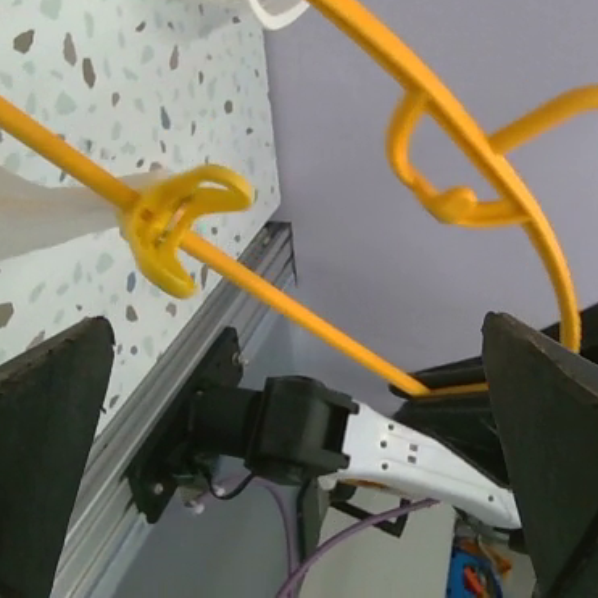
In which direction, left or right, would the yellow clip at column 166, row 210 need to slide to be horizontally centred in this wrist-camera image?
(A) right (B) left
A
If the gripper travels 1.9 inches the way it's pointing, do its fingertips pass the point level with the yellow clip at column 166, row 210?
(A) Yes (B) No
A
